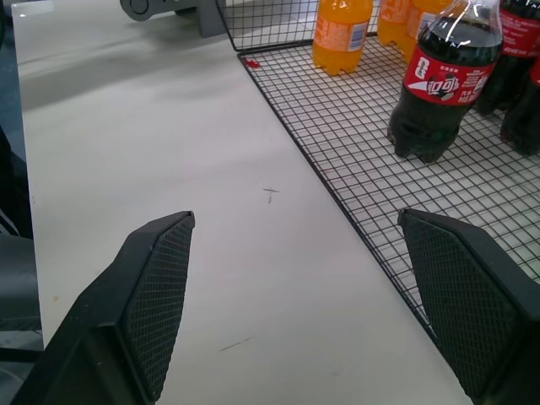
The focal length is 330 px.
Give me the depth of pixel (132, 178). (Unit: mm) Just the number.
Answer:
287
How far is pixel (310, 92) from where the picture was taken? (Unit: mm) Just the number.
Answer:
389
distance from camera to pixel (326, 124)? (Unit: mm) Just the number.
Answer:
348
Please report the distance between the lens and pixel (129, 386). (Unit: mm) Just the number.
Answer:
63
